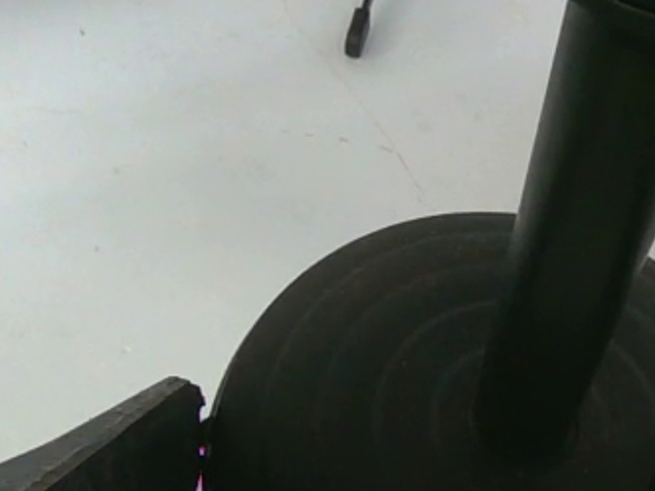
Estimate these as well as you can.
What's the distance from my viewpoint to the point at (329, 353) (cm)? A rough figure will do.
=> It's about 14 centimeters away.
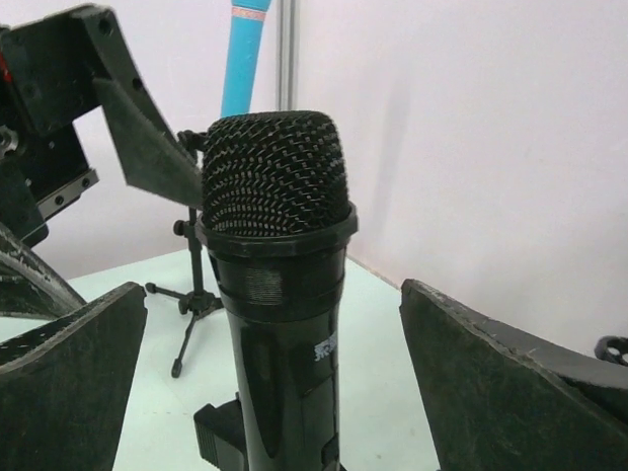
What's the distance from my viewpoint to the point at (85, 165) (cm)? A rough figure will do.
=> It's about 25 centimeters away.
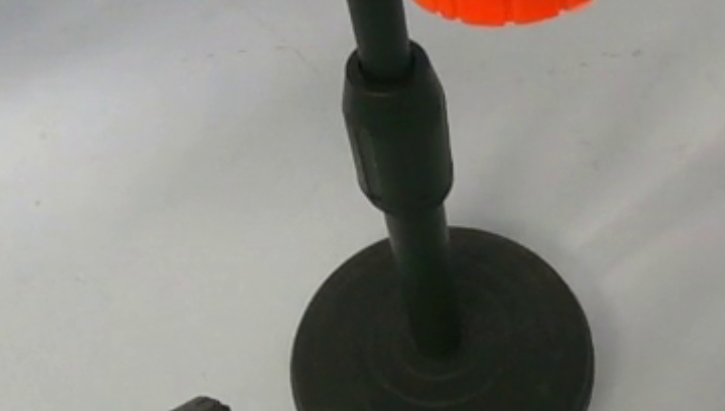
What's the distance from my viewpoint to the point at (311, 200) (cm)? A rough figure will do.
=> It's about 38 centimeters away.
